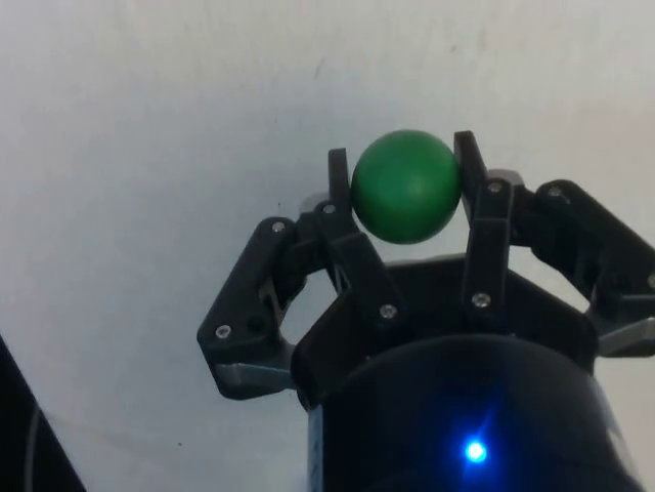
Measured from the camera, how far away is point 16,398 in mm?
580

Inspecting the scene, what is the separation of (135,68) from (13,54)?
77mm

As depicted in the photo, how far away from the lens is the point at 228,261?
47.7 cm

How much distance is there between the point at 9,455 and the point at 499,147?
0.554 meters

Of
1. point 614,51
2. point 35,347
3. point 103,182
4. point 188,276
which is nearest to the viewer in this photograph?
point 614,51

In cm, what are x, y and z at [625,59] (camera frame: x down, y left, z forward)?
(-11.7, -17.6, 37.4)

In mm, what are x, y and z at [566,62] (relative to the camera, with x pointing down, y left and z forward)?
(-117, -142, 377)

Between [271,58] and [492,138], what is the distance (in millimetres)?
150

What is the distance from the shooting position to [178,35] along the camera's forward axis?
38.3 centimetres

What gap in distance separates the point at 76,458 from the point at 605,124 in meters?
0.561

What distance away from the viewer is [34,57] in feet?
1.301

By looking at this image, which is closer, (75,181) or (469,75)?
(469,75)

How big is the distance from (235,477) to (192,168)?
33.8 cm

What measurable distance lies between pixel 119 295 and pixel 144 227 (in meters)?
0.073

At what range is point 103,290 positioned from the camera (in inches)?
19.70

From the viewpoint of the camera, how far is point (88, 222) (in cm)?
46.5

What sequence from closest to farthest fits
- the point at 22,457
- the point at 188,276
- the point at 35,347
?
the point at 188,276 < the point at 35,347 < the point at 22,457

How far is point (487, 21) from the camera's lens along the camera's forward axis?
36.6 centimetres

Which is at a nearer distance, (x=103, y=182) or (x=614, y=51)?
(x=614, y=51)

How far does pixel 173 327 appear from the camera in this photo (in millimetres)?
518

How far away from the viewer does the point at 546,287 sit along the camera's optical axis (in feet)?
1.537

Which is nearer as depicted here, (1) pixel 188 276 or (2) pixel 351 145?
(2) pixel 351 145

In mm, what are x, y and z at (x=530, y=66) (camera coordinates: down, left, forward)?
(-115, -121, 379)
